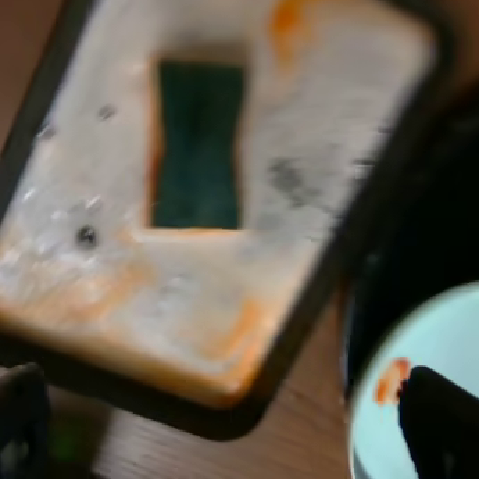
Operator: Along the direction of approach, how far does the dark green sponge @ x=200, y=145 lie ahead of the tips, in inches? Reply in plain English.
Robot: Along the gripper's pointing direction, the dark green sponge @ x=200, y=145 lies ahead of the fingertips by 6.7 inches.
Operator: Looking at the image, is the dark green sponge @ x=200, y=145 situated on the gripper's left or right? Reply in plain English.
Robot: To line up with the dark green sponge @ x=200, y=145, the gripper must shift left.
